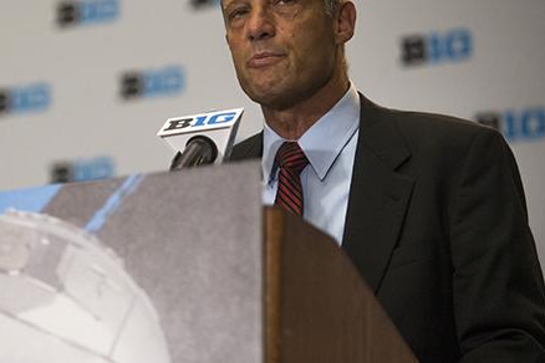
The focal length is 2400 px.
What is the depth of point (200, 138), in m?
3.338
